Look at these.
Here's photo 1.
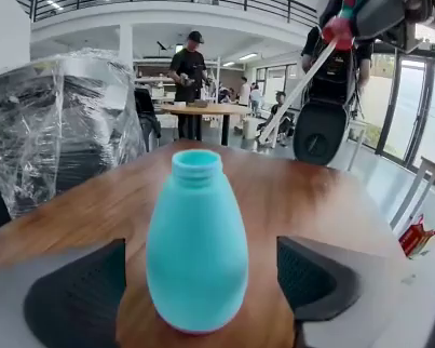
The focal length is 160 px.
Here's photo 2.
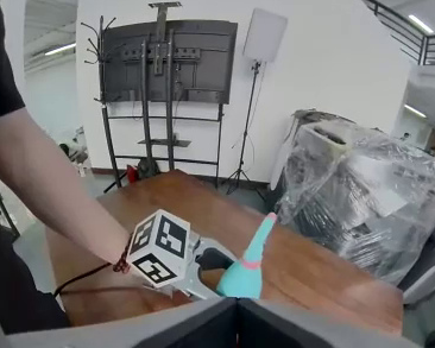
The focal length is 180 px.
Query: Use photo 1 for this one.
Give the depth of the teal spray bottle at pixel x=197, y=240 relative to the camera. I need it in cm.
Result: Around 6.1 cm
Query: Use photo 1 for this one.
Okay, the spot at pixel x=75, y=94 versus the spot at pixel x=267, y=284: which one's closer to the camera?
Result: The spot at pixel x=267, y=284
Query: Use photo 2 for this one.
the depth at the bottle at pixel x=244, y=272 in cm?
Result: Around 25.0 cm
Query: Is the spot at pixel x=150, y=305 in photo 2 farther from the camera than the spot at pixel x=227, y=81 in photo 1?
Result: No
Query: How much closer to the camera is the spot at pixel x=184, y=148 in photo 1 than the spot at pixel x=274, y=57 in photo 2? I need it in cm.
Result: 82.9 cm
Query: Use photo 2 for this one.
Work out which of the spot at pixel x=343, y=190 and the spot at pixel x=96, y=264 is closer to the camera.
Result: The spot at pixel x=96, y=264
